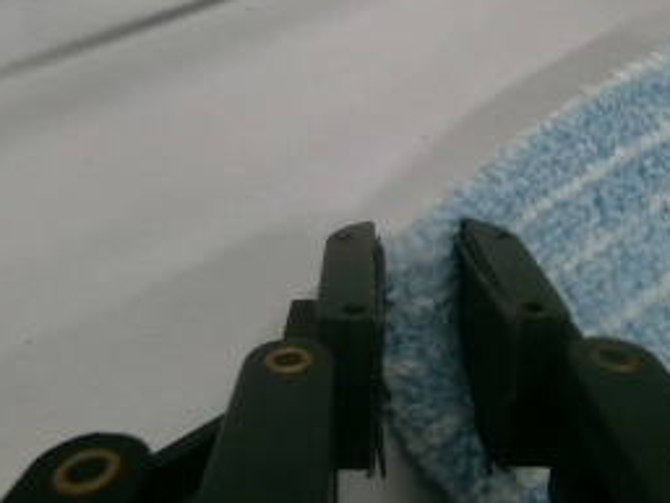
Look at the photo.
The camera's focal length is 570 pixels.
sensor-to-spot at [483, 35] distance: 5.9 inches.
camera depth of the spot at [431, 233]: 3.8 inches.
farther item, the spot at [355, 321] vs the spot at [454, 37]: The spot at [454, 37].
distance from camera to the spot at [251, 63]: 5.2 inches.
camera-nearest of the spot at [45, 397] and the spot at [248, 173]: The spot at [45, 397].
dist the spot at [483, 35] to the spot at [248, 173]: 3.1 inches.
